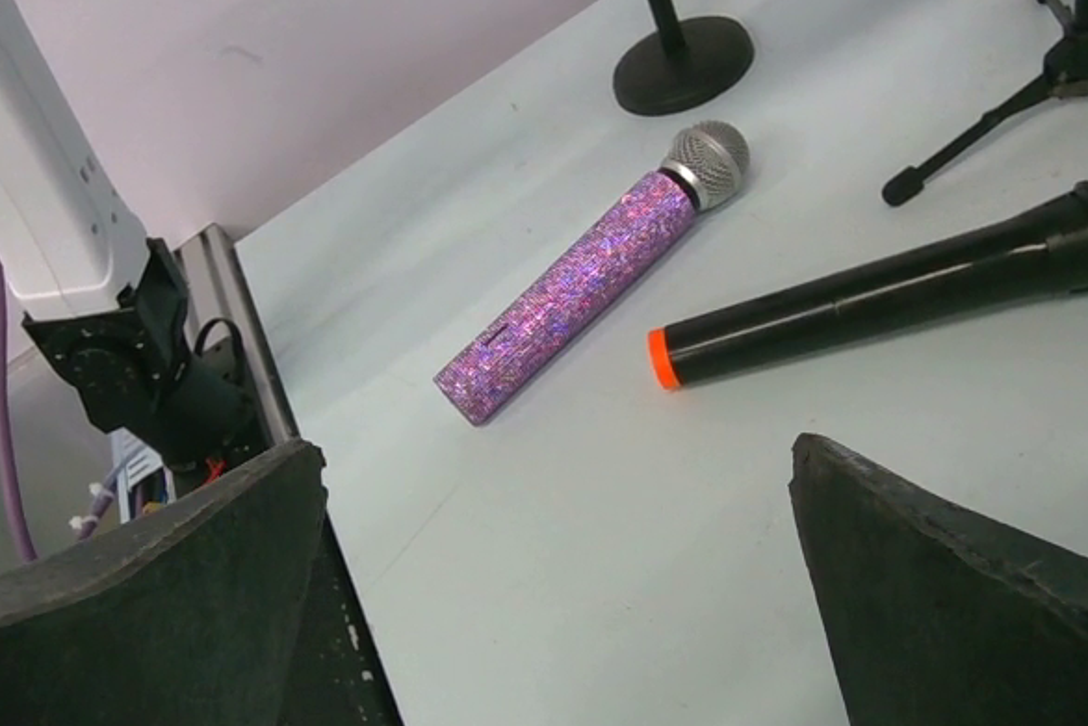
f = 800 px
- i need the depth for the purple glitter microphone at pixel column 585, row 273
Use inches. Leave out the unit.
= 18.1
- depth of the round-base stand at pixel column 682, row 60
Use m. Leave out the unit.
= 0.608
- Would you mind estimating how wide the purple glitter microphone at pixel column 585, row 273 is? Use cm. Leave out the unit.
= 4.1
